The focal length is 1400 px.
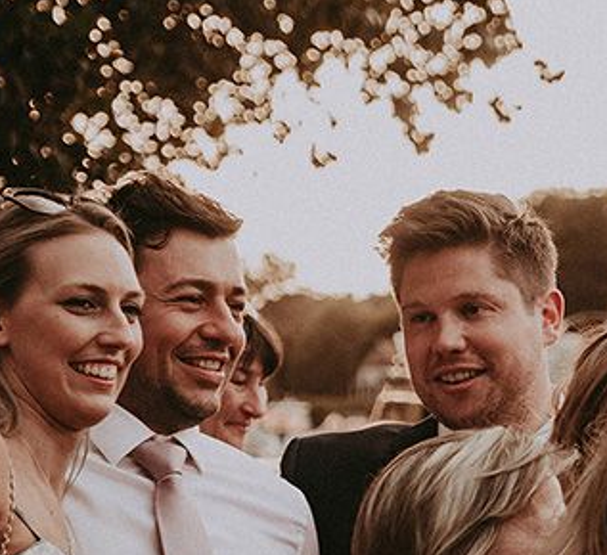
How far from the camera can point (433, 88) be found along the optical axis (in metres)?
6.86

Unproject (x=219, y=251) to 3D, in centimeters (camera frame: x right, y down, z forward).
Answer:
(-22, -7, 380)

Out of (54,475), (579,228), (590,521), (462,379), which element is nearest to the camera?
(590,521)

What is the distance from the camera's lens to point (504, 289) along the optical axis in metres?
4.08

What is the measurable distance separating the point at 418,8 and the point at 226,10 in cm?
91

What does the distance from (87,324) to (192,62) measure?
4.03 meters

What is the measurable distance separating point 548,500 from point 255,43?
4.83 metres

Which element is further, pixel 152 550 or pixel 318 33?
pixel 318 33

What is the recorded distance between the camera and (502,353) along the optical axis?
13.2ft

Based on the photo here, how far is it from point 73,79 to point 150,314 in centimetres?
290

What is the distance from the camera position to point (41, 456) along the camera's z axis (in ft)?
9.62

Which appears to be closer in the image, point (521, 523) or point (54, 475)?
point (521, 523)

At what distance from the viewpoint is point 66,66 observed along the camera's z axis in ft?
20.7

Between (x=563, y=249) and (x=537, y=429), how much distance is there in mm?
58797

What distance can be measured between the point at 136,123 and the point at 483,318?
3.29 m

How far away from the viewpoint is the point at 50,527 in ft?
9.03

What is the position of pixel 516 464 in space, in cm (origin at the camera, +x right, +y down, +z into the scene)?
(39, 34, 250)

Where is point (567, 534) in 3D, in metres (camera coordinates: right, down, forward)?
(0.42, 0.41, 2.20)

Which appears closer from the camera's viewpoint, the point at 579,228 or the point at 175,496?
the point at 175,496

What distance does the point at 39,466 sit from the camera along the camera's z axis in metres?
2.91

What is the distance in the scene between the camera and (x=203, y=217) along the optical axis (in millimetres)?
3750

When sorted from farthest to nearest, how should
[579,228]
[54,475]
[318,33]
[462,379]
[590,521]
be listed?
[579,228], [318,33], [462,379], [54,475], [590,521]

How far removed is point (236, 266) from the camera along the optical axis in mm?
3854
